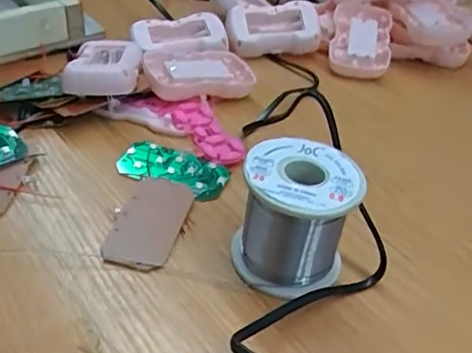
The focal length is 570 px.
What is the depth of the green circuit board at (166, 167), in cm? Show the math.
Edges: (122, 154), (224, 187)
Physical size ~ 7.3 cm
Size in the image = sqrt((224 - 122)**2 + (187 - 154)**2) = 107 px
Depth = focal length * physical size / size in the image = 570 * 7.3 / 107 = 38.9 cm
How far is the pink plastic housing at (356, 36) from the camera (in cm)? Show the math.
Edges: (360, 3), (360, 78)
Physical size ~ 7.1 cm
Size in the image = 78 - 3 = 75 px
Depth = focal length * physical size / size in the image = 570 * 7.1 / 75 = 54.0 cm
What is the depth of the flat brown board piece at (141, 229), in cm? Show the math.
Edges: (167, 180), (128, 266)
Physical size ~ 5.7 cm
Size in the image = sqrt((167 - 128)**2 + (266 - 180)**2) = 94 px
Depth = focal length * physical size / size in the image = 570 * 5.7 / 94 = 34.6 cm
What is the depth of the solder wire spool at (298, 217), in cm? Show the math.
Edges: (294, 137), (294, 298)
Physical size ~ 8.8 cm
Size in the image = 298 - 137 = 161 px
Depth = focal length * physical size / size in the image = 570 * 8.8 / 161 = 31.2 cm
